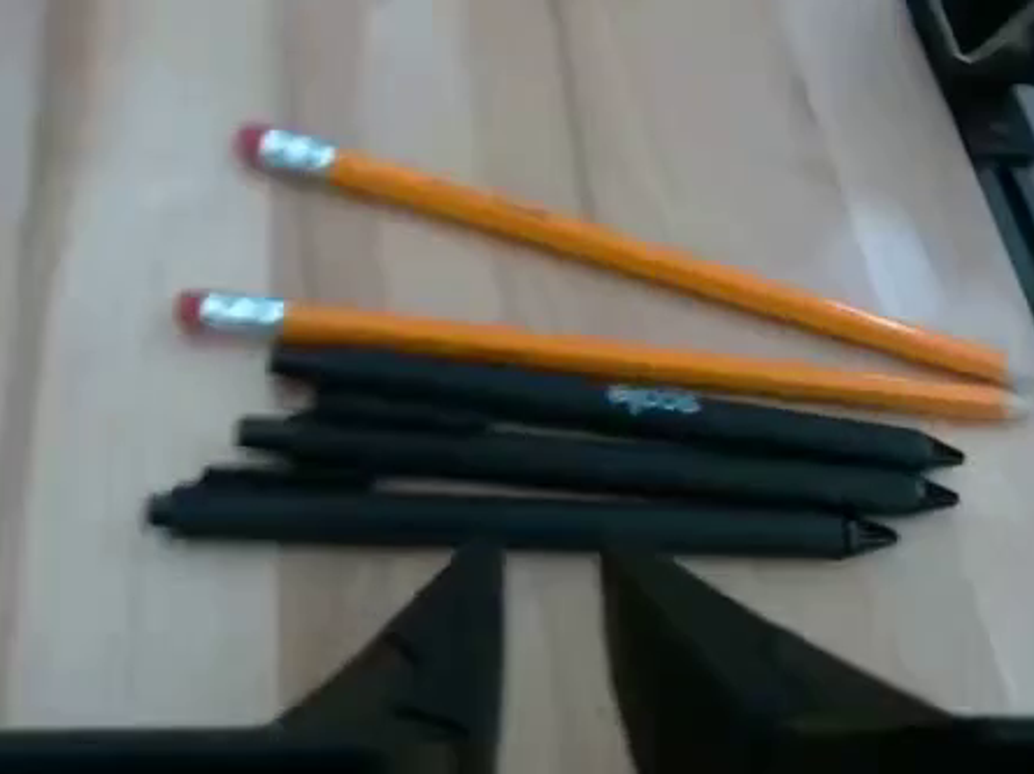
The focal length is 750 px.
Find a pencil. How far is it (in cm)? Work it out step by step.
Location: (286, 152)
Endpoints: (237, 138), (1008, 366)
Size in the image = √((1008 − 237)² + (366 − 138)²) = 804 px
Physical size ≈ 18.1 cm
Distance = focal length × physical size / size in the image = 750 × 18.1 / 804 = 16.9 cm
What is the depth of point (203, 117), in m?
0.162
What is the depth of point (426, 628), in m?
0.075
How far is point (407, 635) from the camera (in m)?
0.074
